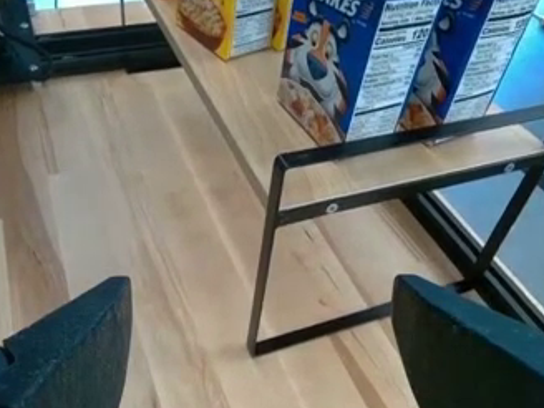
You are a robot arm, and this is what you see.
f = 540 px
Estimate the distance between the camera and point 106,170. Answer in centimetres. Leave out the unit.
51.8

Where along the depth axis is point 354,72, counting from the camera (centimetres)? Leave out the unit.
29.2

Between point 332,385 and point 315,87, which is nearer the lens?
point 315,87

